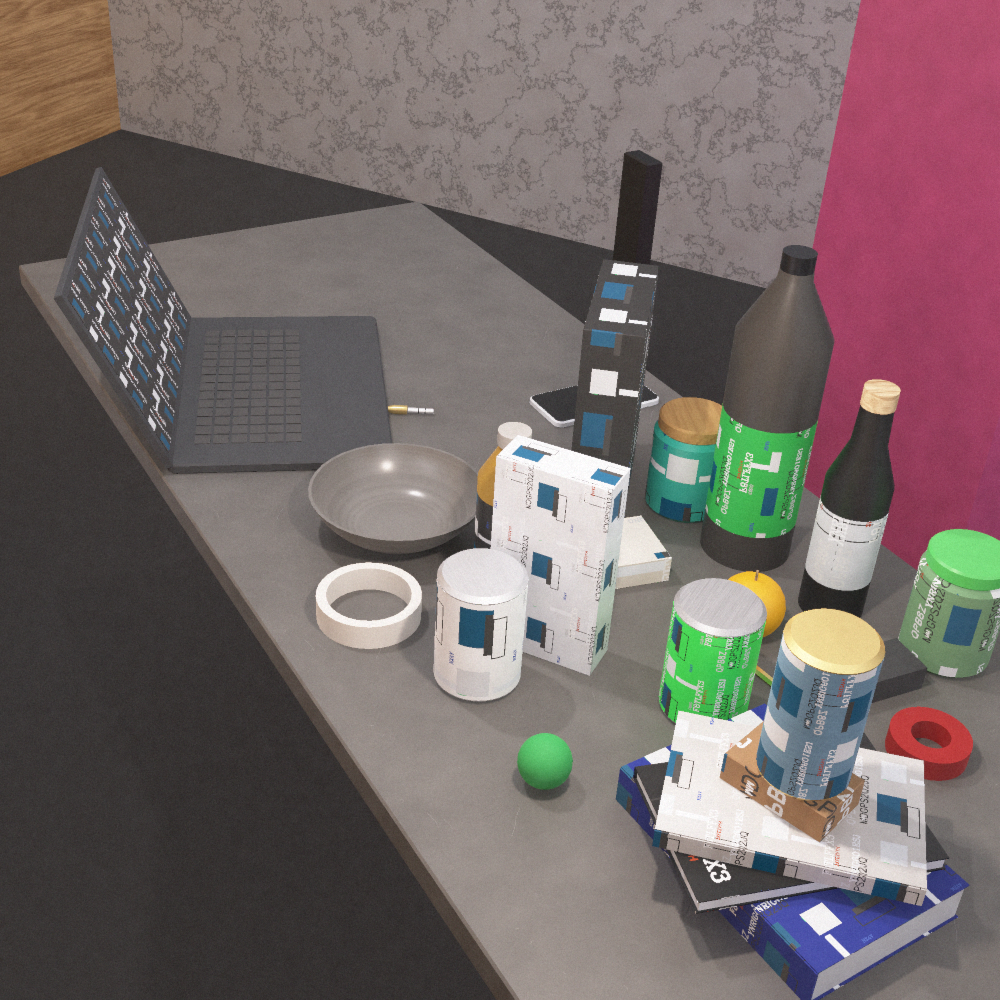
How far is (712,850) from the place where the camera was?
92.6cm

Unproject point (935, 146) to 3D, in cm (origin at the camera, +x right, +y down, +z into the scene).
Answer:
(73.9, -60.0, 228.3)

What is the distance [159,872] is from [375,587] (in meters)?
0.958

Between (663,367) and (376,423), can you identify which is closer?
(376,423)

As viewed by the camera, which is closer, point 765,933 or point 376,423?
point 765,933

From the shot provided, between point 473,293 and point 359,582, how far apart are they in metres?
0.660

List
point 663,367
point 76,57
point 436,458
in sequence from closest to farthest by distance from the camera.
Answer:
1. point 436,458
2. point 663,367
3. point 76,57

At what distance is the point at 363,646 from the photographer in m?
1.167

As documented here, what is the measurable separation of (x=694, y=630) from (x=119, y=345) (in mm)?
671

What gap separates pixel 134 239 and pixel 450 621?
2.380 ft

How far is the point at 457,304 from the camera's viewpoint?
5.753 feet

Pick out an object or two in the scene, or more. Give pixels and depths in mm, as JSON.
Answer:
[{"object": "can", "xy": [712, 649], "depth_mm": 1049}]

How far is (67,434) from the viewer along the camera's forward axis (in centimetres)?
298.0

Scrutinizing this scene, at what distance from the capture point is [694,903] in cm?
91.1

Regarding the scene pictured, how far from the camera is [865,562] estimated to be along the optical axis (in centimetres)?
119.6

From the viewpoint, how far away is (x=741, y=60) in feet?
11.694

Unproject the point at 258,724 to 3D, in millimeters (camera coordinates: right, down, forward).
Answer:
(-404, 375, 2250)

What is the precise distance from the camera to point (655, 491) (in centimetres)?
135.2
